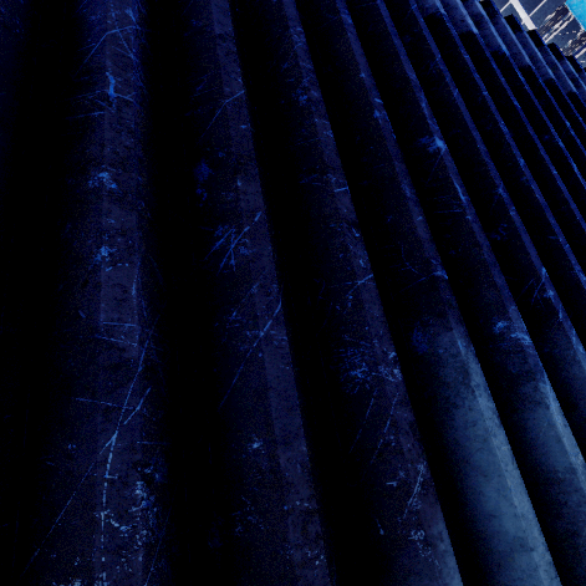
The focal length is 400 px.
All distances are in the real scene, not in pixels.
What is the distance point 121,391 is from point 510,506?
1.51m

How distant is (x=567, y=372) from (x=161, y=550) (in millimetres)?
2318

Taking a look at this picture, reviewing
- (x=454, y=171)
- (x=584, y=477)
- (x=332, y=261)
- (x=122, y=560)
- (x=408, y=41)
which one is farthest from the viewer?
(x=408, y=41)

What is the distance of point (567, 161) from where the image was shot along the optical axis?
395cm

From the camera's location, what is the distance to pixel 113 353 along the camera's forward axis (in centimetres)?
103

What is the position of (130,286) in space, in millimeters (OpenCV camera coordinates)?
(-487, -18, 1133)

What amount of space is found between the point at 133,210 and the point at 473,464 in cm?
162

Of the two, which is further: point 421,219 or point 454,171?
point 454,171

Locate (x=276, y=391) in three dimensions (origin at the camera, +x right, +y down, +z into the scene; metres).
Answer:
(-0.06, 0.31, 1.25)

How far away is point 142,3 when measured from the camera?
183 centimetres

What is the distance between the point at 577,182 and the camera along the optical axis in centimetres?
386

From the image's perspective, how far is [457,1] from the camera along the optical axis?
4490 mm

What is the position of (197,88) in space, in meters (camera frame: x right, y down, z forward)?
(-0.45, -0.94, 1.81)

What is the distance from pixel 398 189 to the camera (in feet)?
7.23

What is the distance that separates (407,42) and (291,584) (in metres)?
3.89

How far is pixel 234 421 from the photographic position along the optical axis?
1218 mm

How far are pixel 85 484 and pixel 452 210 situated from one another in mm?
2324

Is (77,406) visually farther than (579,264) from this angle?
No

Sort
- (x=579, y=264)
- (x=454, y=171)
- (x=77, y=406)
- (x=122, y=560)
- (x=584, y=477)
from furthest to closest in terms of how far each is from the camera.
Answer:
(x=579, y=264)
(x=454, y=171)
(x=584, y=477)
(x=77, y=406)
(x=122, y=560)

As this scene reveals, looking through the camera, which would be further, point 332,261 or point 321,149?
point 321,149

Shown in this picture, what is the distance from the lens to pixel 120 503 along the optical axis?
0.89 m

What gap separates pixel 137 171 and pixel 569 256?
114 inches

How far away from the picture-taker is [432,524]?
1351mm
